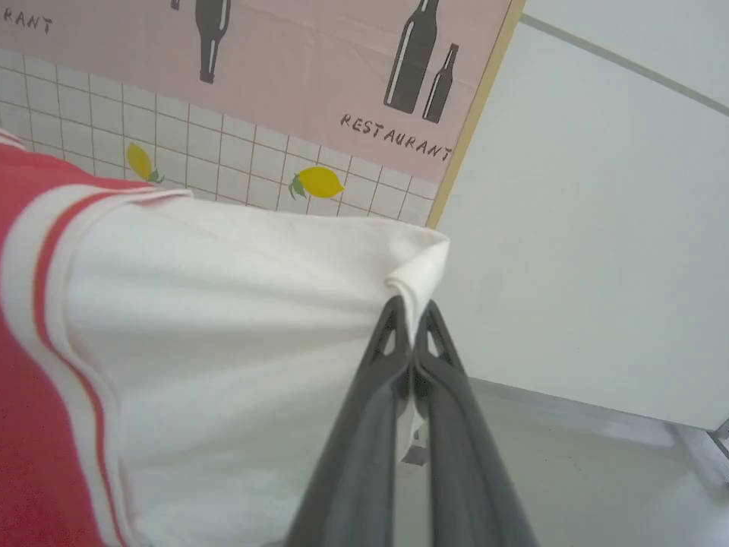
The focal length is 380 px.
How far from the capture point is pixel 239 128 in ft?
1.925

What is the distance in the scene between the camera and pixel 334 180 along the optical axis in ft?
2.017

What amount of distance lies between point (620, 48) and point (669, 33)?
83 mm

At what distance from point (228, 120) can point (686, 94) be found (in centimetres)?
79.7

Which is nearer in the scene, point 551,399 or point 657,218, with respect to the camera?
point 657,218

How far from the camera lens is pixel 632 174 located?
704 mm

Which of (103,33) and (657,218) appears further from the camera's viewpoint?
(657,218)

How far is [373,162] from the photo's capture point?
59.6 centimetres

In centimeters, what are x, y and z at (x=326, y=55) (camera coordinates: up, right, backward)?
(30.8, -5.2, -52.9)

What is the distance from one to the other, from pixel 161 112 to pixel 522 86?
1.966ft

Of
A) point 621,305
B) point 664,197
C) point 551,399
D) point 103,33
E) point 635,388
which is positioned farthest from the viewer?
point 551,399

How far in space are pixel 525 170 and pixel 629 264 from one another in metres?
0.348

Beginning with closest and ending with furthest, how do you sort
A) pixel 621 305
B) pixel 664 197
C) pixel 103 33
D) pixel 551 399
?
pixel 103 33
pixel 664 197
pixel 621 305
pixel 551 399

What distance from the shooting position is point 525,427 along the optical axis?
1.030 metres

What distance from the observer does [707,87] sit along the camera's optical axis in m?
0.603

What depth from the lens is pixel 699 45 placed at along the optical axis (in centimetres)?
57.3

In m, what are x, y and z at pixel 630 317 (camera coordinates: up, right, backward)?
(-0.109, 0.663, -0.875)

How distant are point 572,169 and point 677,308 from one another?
484 mm

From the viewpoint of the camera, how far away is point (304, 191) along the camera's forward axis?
0.627m

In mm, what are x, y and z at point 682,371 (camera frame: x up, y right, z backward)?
(-273, 878, -949)

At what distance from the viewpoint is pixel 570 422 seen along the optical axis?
107.9 cm

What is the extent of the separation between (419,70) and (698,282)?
0.829m
